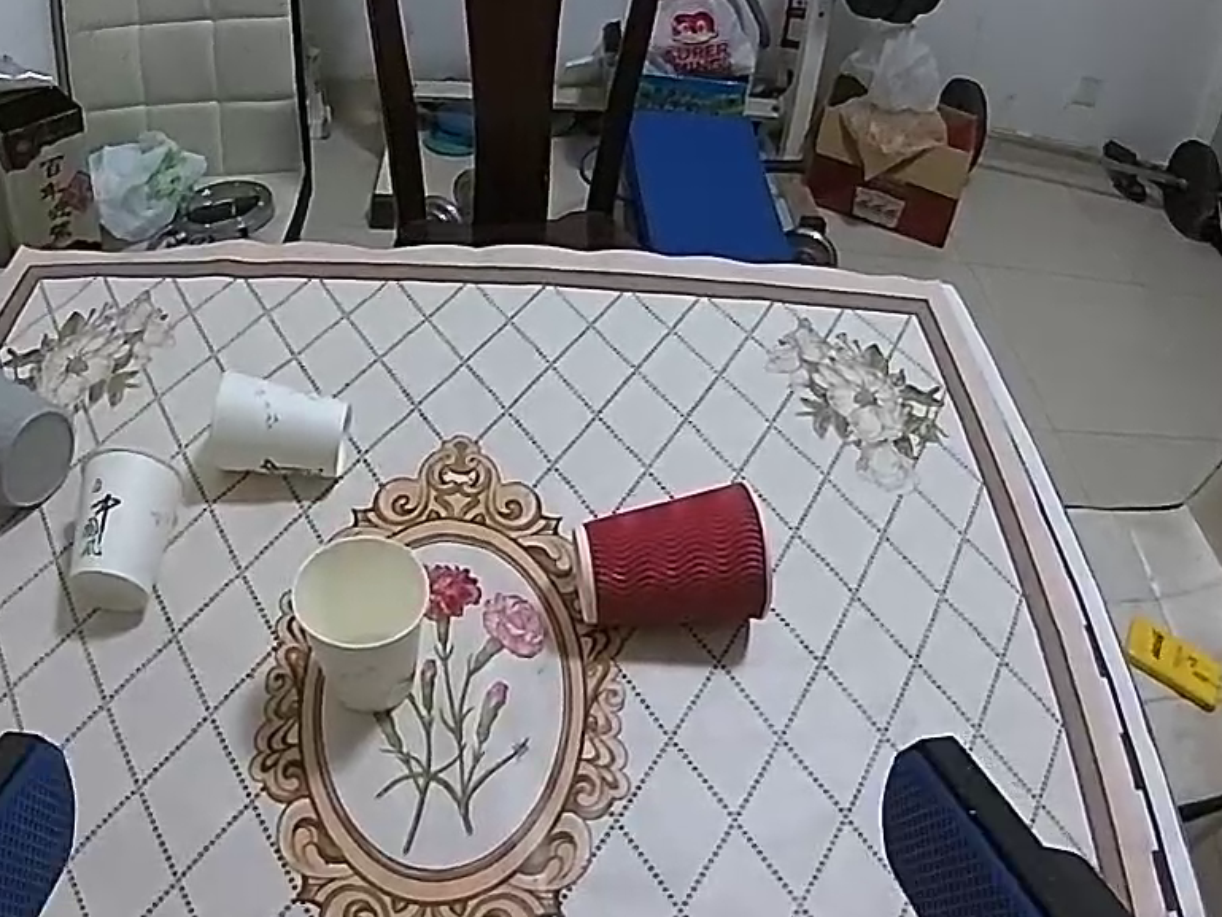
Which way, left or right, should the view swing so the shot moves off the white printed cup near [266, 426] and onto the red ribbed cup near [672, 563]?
right
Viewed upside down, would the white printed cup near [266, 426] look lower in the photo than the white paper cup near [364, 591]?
yes
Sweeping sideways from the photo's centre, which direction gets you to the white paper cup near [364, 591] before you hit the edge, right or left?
left
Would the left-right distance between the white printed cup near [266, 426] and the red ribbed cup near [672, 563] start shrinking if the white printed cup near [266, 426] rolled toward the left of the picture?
no
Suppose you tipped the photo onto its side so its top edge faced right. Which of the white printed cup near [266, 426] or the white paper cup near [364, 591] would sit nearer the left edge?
the white paper cup
